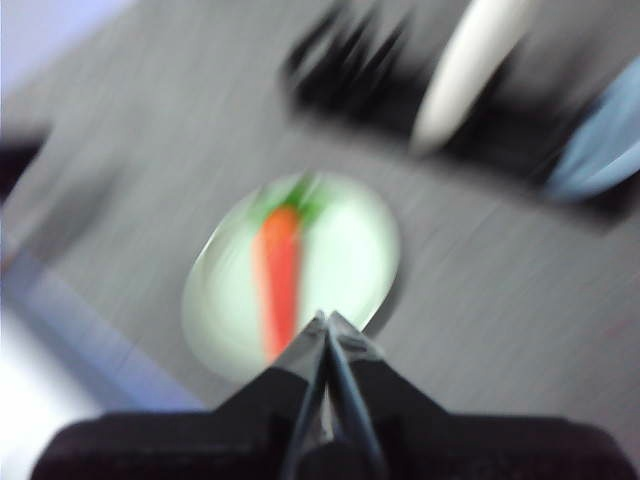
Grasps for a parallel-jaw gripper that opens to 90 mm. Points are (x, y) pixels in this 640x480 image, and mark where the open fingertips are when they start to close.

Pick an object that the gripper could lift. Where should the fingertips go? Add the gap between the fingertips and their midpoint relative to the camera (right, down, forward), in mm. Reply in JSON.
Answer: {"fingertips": [[258, 270], [304, 262]], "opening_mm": 48, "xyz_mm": [-48, 28, 460]}

